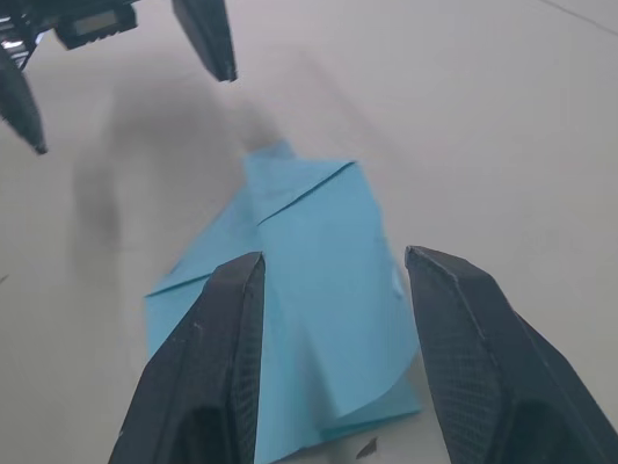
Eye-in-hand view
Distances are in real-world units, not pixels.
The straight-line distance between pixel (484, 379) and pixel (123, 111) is 26 cm.
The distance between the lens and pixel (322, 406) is 13 cm.
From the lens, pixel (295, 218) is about 18 cm away.
